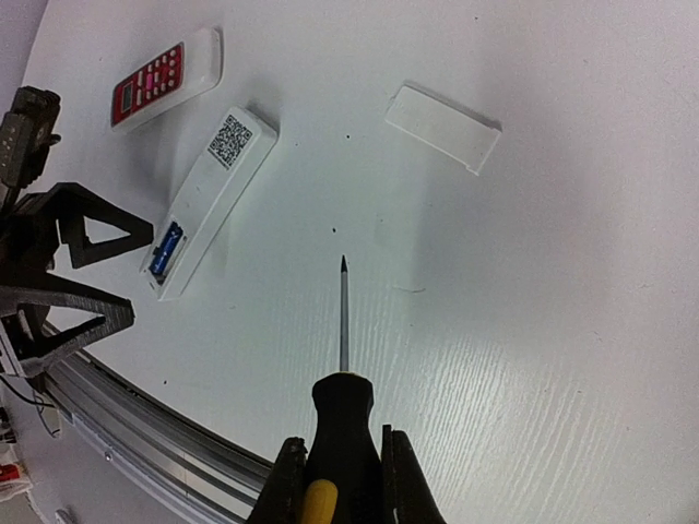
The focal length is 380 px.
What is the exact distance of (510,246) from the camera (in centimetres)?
17.9

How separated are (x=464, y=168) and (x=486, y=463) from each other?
0.550 feet

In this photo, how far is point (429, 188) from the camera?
0.195 m

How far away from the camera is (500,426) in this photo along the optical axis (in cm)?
18.3

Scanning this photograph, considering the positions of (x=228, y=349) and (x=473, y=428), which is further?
(x=228, y=349)

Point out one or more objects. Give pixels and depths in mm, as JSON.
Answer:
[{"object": "red-faced remote", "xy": [166, 79], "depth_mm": 251}, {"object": "white battery cover", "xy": [443, 129], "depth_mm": 189}, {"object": "black-and-yellow screwdriver", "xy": [342, 403], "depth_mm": 93}]

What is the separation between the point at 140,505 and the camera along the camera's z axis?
0.315m

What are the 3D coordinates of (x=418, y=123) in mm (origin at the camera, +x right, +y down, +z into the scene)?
(42, -76, 194)

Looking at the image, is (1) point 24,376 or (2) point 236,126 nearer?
(1) point 24,376

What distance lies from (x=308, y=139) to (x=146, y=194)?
159 mm

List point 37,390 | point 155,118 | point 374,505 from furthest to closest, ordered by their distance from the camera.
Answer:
point 37,390 > point 155,118 > point 374,505

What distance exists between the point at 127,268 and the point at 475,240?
0.943 feet

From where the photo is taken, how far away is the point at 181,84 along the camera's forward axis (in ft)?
0.801

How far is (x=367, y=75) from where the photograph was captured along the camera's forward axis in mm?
205

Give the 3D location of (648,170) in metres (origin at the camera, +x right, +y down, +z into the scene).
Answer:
(0.158, -0.047, 0.145)

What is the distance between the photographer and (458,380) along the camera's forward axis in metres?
0.193

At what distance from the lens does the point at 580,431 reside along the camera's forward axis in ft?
0.539

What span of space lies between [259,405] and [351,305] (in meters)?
0.104
